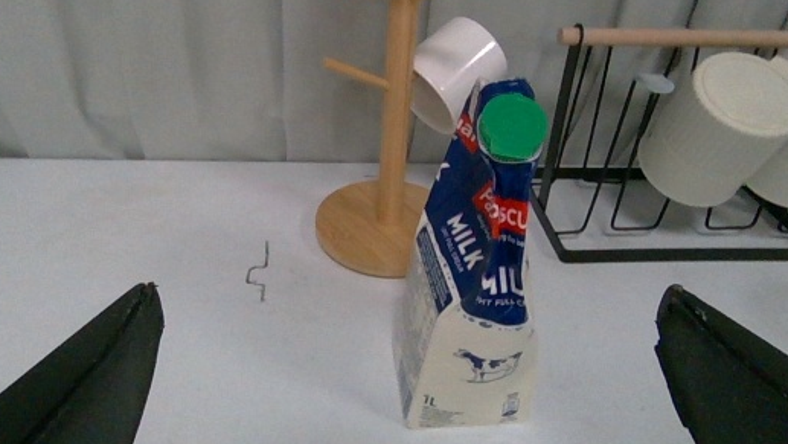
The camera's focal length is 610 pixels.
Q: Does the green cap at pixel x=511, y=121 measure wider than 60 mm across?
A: no
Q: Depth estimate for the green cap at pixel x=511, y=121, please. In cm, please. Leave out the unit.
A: 28.1
